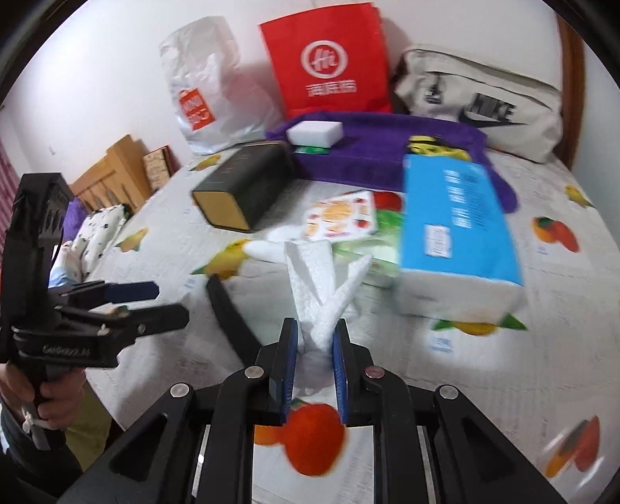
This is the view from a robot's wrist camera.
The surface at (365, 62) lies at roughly thirty-four centimetres from the camera.
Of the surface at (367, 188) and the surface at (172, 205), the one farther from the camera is the surface at (172, 205).
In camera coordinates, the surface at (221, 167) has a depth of twenty-nine centimetres.
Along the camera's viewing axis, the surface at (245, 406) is six centimetres out.
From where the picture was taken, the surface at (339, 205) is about twenty-three centimetres away.
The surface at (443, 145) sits twenty-nine centimetres from the camera.
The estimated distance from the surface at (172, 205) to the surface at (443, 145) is forty-six centimetres.
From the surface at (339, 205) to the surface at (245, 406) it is twenty centimetres.
